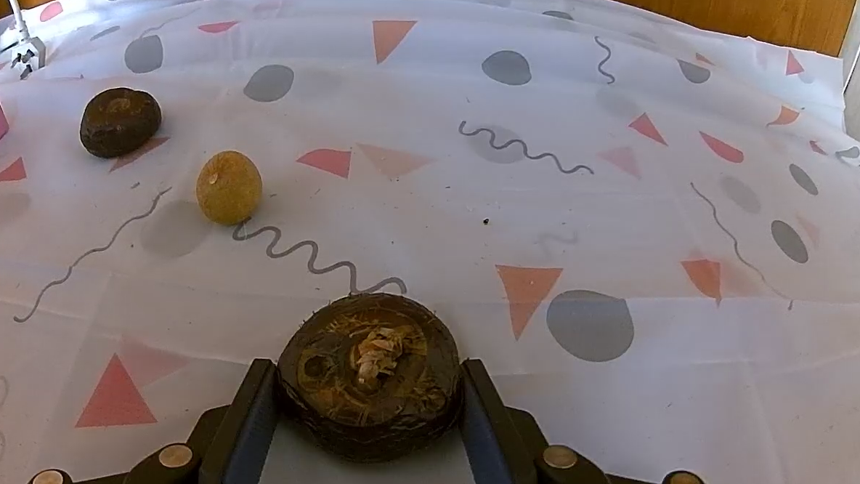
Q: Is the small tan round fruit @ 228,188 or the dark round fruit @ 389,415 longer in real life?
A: The dark round fruit.
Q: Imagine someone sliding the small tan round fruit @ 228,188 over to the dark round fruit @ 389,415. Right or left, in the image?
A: Right.
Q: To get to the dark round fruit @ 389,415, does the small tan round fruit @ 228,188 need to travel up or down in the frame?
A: Down.
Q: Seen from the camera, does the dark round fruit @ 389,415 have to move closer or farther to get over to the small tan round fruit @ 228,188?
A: Farther.
